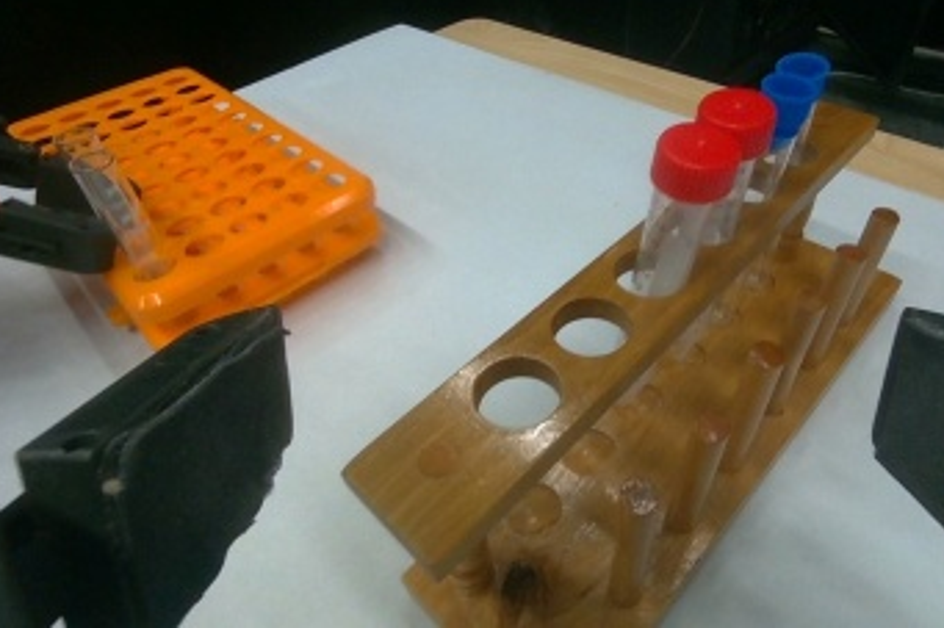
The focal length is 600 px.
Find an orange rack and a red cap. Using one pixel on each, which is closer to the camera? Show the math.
Orange rack: pixel (261, 214), depth ≈ 29.0 cm
Red cap: pixel (699, 150), depth ≈ 14.6 cm
Comparison: 14.6 < 29.0
Closer to the camera: red cap
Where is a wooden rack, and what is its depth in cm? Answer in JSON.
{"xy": [557, 515], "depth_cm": 20.4}
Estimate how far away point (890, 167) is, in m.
0.40
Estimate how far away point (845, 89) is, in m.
1.73
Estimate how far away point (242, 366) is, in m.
0.07
